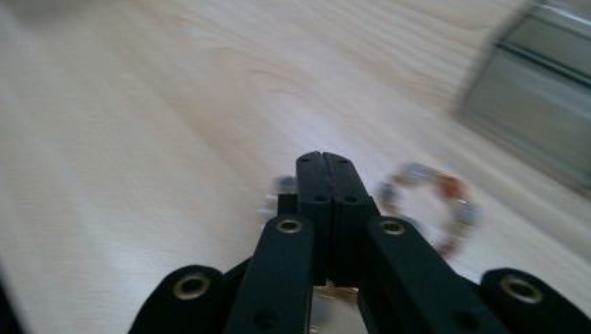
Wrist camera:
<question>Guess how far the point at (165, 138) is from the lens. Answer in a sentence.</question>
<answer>From the lens, the point at (165, 138) is about 14.8 cm away.</answer>
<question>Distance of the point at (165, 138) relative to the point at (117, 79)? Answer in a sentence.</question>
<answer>The real-world distance between the point at (117, 79) and the point at (165, 138) is approximately 5.7 cm.</answer>
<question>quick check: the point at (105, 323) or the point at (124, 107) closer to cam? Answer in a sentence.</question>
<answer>Of the point at (124, 107) and the point at (105, 323), the one nearer the lens is the point at (105, 323).</answer>
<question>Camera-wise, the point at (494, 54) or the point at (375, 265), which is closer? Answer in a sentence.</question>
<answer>In the depth comparison of the point at (494, 54) and the point at (375, 265), the closer one is the point at (375, 265).</answer>
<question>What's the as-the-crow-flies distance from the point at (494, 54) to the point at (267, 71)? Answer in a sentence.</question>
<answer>The vector from the point at (494, 54) to the point at (267, 71) has a length of 12.8 cm.</answer>
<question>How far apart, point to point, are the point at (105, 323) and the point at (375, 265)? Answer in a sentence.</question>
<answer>Between the point at (105, 323) and the point at (375, 265), the distance is 9.8 cm.</answer>
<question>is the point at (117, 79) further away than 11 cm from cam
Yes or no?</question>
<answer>yes</answer>
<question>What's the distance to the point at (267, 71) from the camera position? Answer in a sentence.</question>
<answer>From where the picture was taken, the point at (267, 71) is about 17.1 cm away.</answer>
